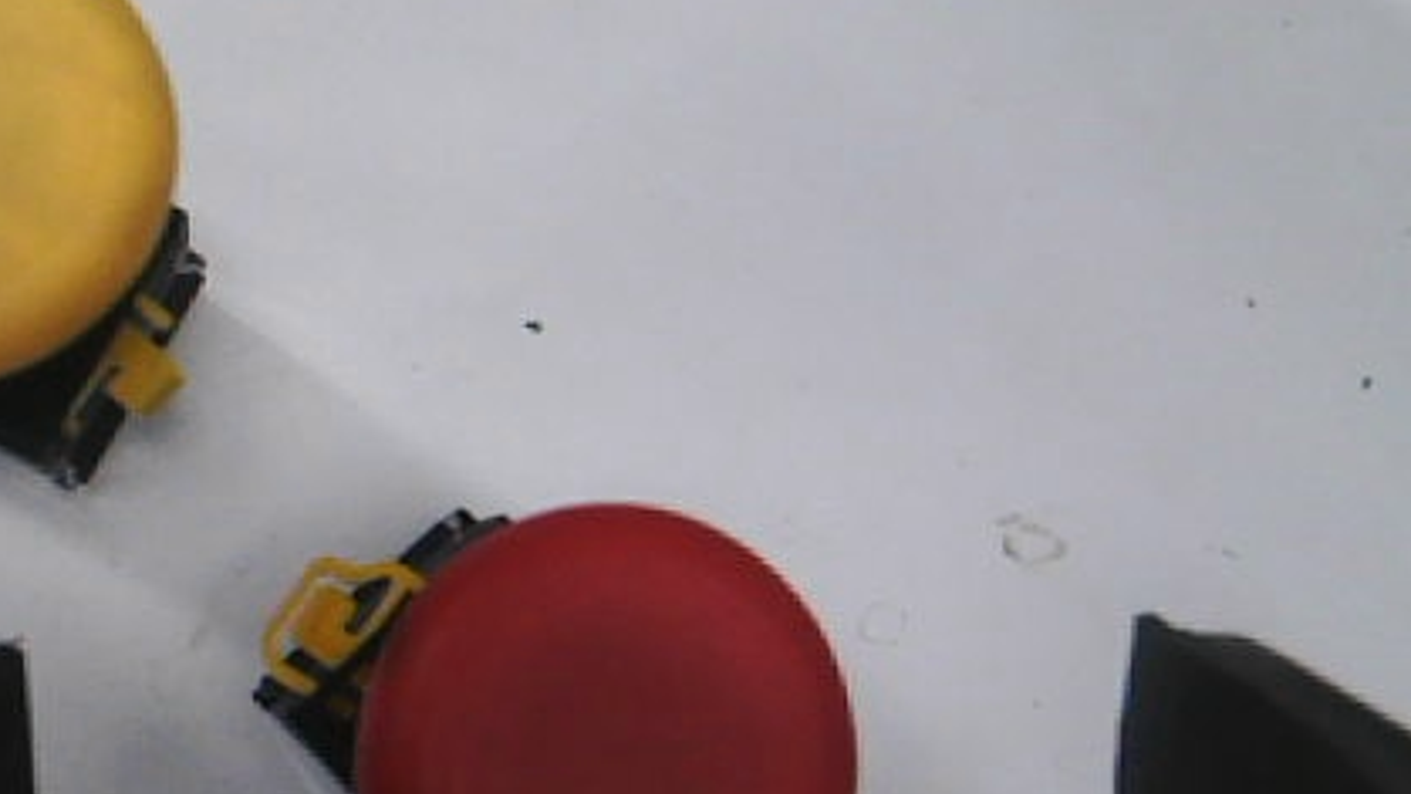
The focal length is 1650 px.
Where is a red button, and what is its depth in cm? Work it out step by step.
Position in the image: (609, 761)
Edges: (359, 770), (855, 770)
Apparent size = 855 - 359 = 496 px
Physical size ≈ 3.8 cm
Distance from the camera = focal length * physical size / apparent size = 1650 * 3.8 / 496 = 12.6 cm
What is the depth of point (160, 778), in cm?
18.8
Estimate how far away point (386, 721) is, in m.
0.121
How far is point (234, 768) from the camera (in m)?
0.190
